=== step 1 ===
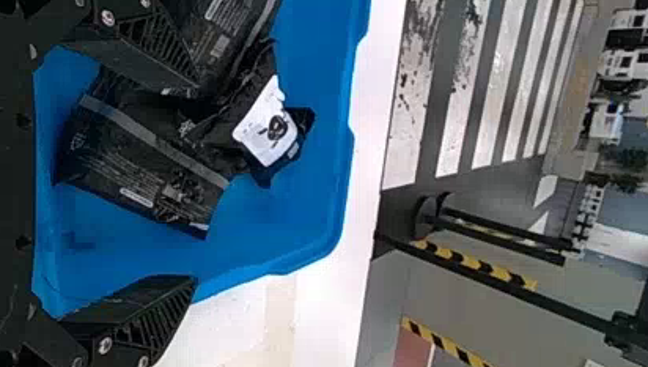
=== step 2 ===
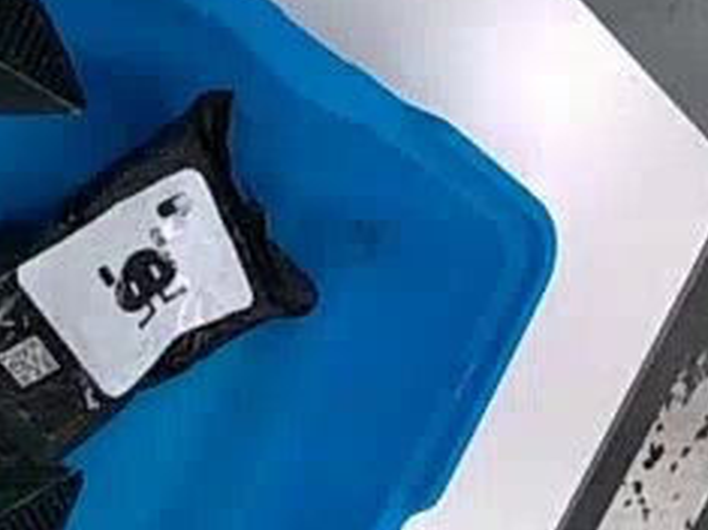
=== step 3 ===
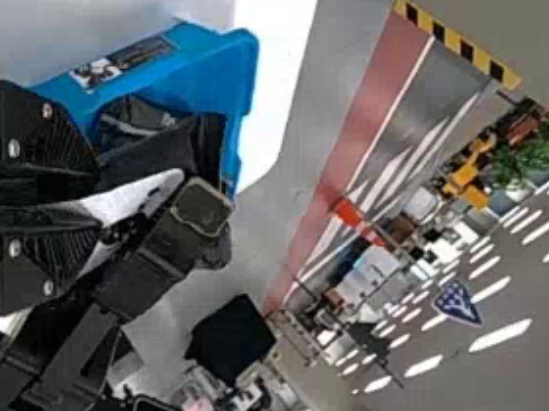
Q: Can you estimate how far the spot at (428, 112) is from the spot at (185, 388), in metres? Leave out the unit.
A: 4.80
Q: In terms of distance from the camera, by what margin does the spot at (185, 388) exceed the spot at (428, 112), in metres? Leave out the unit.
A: 0.99
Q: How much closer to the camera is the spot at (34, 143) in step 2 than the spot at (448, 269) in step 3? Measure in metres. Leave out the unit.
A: 9.07
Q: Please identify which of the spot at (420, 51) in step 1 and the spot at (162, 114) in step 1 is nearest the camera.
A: spot at (162, 114) in step 1
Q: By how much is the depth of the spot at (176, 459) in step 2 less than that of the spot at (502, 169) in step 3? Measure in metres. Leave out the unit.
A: 9.53
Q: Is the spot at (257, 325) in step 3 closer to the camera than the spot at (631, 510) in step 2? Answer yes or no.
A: no
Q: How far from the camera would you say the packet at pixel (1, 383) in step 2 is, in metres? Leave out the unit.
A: 0.20
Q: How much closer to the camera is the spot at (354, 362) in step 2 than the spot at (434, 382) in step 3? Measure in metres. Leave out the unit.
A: 5.52
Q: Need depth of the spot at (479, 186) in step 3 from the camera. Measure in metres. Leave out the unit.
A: 9.74
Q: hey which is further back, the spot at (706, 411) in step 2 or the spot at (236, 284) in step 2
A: spot at (706, 411) in step 2
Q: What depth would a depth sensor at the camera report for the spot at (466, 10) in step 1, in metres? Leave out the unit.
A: 2.25
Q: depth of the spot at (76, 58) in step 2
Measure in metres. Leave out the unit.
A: 0.22
